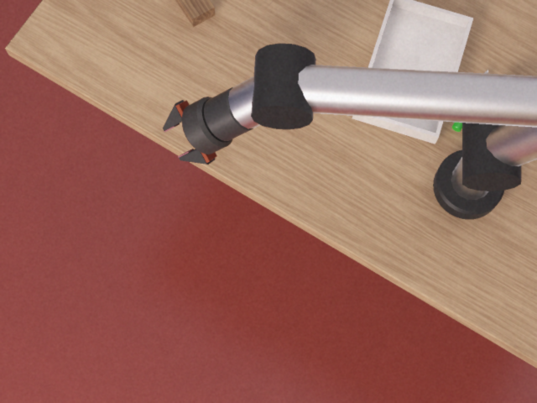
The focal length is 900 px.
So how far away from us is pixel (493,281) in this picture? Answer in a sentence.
Pixel (493,281) is at a depth of 1.36 metres.
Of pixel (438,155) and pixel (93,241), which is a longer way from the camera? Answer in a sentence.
Of pixel (438,155) and pixel (93,241), the more remote from the camera is pixel (93,241).
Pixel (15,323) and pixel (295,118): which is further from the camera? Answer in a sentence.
Out of pixel (15,323) and pixel (295,118), the one further from the camera is pixel (15,323).
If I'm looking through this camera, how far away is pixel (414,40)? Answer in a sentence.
The camera sees pixel (414,40) at a depth of 1.47 metres.
